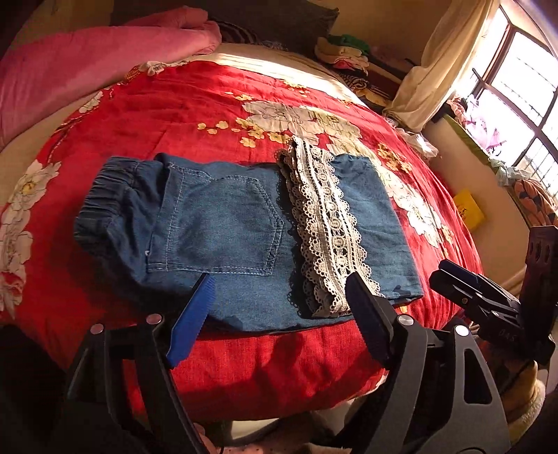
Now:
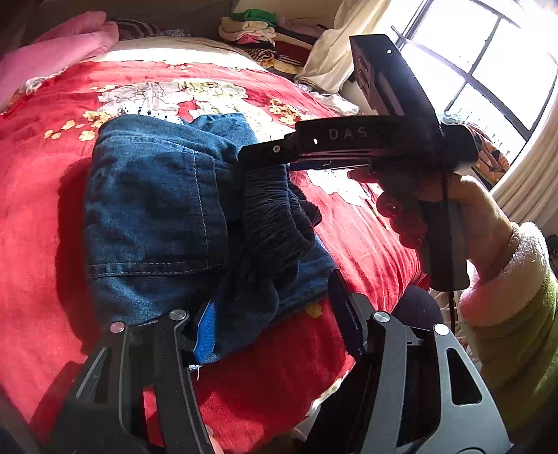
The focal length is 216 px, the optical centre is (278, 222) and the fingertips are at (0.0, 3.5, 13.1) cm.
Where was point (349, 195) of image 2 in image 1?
[430, 237]
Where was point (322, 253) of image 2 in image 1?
[414, 273]
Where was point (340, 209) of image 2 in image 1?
[425, 247]
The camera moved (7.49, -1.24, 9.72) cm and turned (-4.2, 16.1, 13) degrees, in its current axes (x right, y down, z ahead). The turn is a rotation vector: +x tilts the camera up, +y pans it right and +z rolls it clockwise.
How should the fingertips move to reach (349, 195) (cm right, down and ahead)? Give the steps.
Same point in image 1: (430, 237)
Lens distortion: too large to triangulate
Estimated depth ≈ 27.5 cm
Right of the camera ≈ 9.5 cm
Down from the camera ≈ -3.7 cm
Offset = (right, down, depth) − fingertips = (9.5, -3.7, 27.5) − (0.0, 3.5, 13.1) = (9.5, -7.2, 14.4) cm
Would closing now pinch that exact spot? no
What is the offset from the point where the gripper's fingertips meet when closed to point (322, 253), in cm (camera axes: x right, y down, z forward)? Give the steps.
Same point in image 1: (414, 273)
Lens distortion: too large to triangulate
Estimated depth ≈ 17.0 cm
Right of the camera = (x − centre x) × depth ÷ focal length = (322 − 278) × 17.0 ÷ 216 = 3.5 cm
Down from the camera = (y − centre y) × depth ÷ focal length = (253 − 222) × 17.0 ÷ 216 = 2.4 cm
Offset = (right, down, depth) − fingertips = (3.5, 2.4, 17.0) − (0.0, 3.5, 13.1) = (3.5, -1.1, 3.9) cm
Would closing now pinch that exact spot? no
